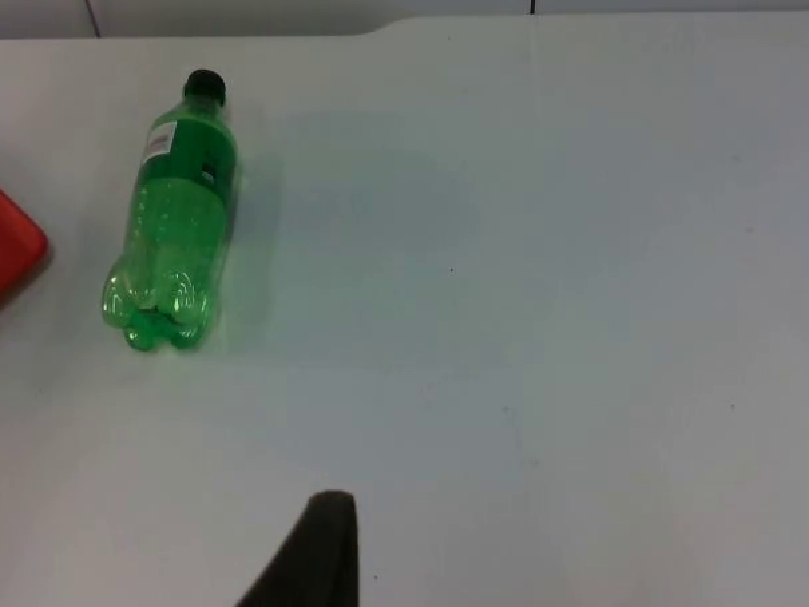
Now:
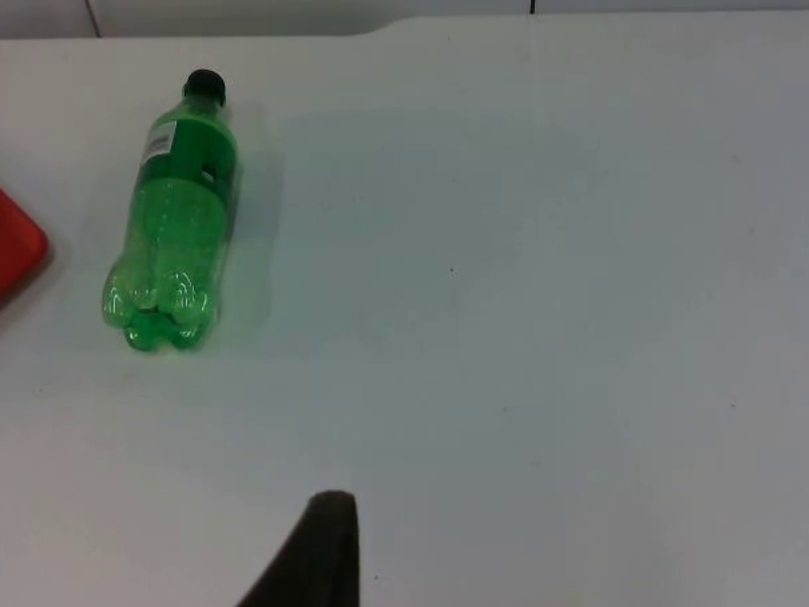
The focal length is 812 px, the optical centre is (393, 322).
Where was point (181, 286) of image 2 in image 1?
[181, 286]
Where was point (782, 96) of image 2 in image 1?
[781, 97]
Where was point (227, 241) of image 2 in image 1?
[227, 241]
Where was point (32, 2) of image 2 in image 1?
[32, 1]
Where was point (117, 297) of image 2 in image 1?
[116, 297]
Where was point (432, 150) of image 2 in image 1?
[432, 150]
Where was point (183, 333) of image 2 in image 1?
[183, 333]
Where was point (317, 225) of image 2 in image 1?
[317, 225]
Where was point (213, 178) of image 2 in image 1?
[213, 178]
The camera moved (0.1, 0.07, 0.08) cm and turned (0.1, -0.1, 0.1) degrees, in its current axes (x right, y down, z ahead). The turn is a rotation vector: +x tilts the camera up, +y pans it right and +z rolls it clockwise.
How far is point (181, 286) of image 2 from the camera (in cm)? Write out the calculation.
In image 1: (181, 286)
Lens distortion: small
Without the rotation = (181, 286) rotated by (-0.1, 0.1, -0.1) degrees = (182, 288)
Parallax in y = 288 - 286 = 2 px, too small to triangulate
Depth ~ 47.1 cm
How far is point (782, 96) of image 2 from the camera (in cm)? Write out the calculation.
In image 1: (781, 97)
Lens distortion: small
Without the rotation = (781, 97) rotated by (-0.1, 0.1, -0.1) degrees = (782, 98)
Parallax in y = 98 - 96 = 2 px, too small to triangulate
Depth ~ 63.0 cm
